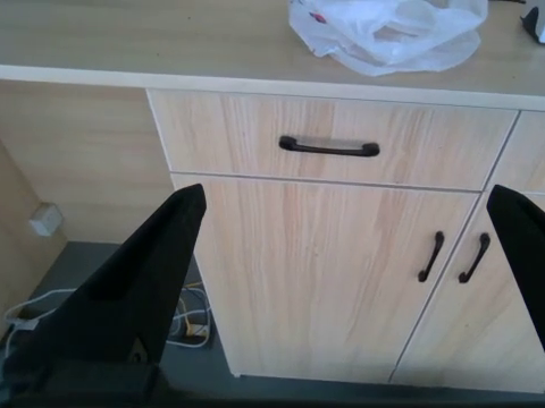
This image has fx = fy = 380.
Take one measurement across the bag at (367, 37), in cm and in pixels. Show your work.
Actual size ≈ 21.7 cm
Edge pixels: (301, 37), (478, 37)
Apparent size = 478 - 301 = 177 px
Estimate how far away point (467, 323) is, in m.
0.792
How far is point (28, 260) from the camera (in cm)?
122.6
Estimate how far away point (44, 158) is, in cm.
110.5
